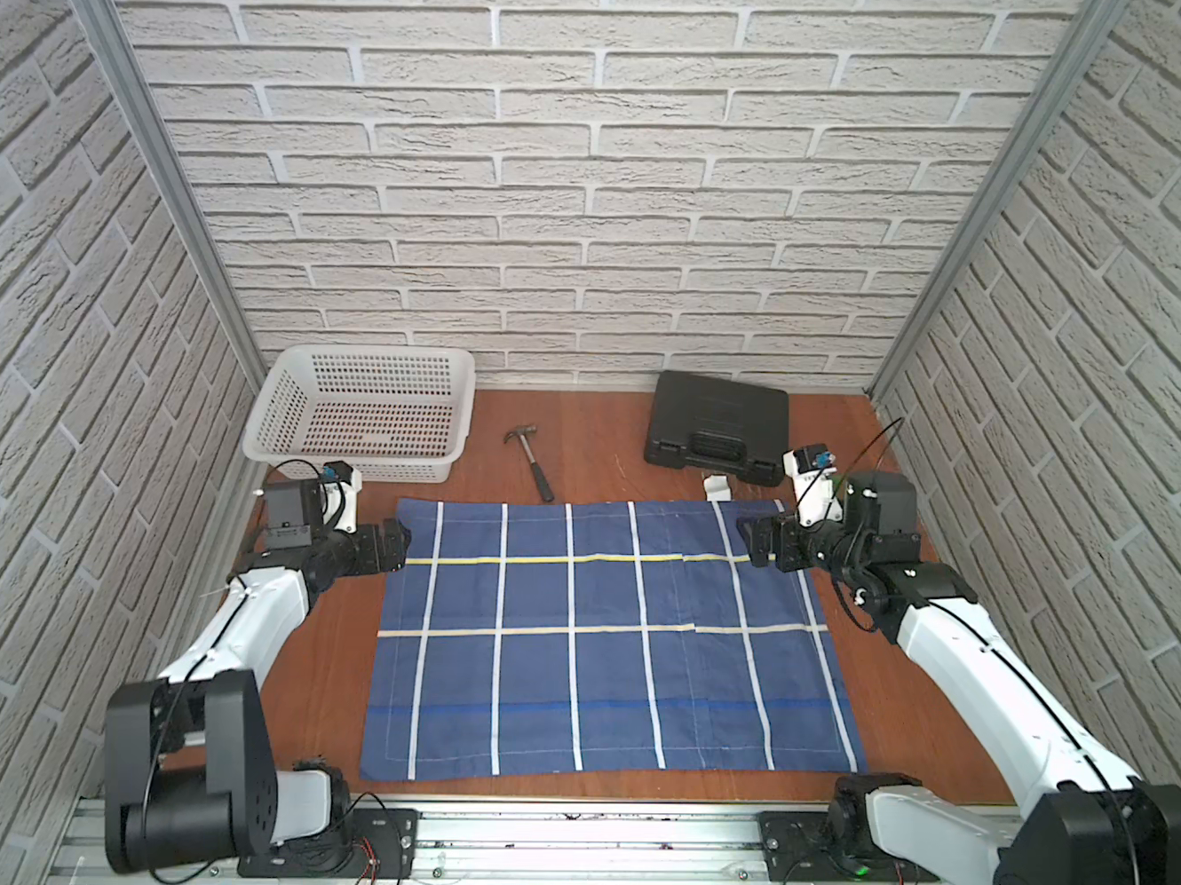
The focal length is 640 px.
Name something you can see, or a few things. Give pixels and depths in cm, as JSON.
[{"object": "black plastic tool case", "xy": [702, 424], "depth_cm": 112.2}, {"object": "hammer with black handle", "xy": [523, 432], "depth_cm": 115.0}, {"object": "aluminium base rail", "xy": [604, 857], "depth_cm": 75.3}]
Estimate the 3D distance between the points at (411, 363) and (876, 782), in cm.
91.7
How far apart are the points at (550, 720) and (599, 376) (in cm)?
65.1
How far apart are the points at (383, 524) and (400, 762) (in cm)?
30.0
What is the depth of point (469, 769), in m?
0.809
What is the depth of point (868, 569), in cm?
62.7
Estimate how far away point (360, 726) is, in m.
0.842
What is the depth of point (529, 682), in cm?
87.5
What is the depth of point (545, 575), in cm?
98.2
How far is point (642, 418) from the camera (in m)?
1.183
